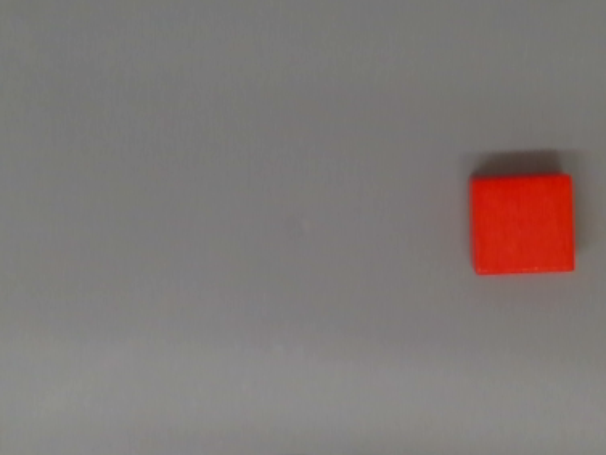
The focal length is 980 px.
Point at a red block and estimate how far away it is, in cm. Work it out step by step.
Location: (523, 219)
Opposite edges: (471, 226), (572, 222)
Apparent size = √((572 - 471)² + (226 - 222)²) = 101 px
Real size ≈ 4.6 cm
Distance from the camera = focal length · real size / apparent size = 980 · 4.6 / 101 = 44.6 cm
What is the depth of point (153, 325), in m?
0.476
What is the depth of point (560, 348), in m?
0.468
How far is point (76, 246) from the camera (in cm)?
47.4
